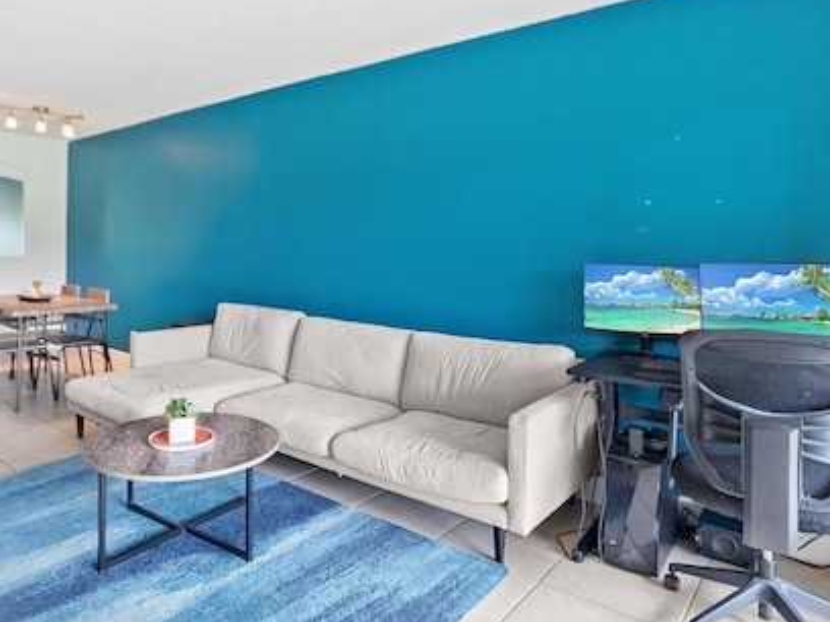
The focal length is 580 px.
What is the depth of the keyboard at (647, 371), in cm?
253.7
